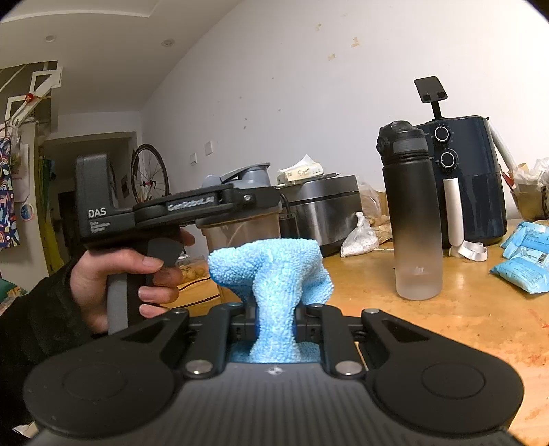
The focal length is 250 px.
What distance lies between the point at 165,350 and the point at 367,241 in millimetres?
647

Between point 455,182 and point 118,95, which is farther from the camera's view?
point 118,95

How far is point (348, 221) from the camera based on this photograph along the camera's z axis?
0.690 meters

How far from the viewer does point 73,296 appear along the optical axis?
0.600 feet

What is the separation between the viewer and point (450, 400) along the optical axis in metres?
0.035

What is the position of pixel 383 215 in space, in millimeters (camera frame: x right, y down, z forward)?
(404, -57, 871)

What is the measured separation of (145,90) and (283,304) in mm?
2928

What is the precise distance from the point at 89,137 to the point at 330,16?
2734mm

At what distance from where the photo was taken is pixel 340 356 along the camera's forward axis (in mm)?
61

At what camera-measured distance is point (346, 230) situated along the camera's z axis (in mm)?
684

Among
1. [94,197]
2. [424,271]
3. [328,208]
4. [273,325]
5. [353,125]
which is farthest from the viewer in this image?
[353,125]

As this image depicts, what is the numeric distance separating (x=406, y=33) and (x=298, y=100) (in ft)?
2.154

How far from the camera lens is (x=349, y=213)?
27.24 inches

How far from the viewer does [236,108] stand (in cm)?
148.6

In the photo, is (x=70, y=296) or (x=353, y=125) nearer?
(x=70, y=296)

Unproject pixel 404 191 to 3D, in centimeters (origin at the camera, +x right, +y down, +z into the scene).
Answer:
(17.1, -5.1, 29.8)

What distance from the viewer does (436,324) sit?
238mm

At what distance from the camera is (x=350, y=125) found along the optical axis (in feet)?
3.379

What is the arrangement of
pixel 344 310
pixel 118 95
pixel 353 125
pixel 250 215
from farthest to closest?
pixel 118 95
pixel 353 125
pixel 344 310
pixel 250 215

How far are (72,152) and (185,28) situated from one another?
2171 mm

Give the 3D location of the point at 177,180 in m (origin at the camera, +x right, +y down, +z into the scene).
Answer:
(-0.855, -0.456, 2.165)

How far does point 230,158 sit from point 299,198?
1.098m

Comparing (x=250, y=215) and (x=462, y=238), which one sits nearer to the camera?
(x=250, y=215)
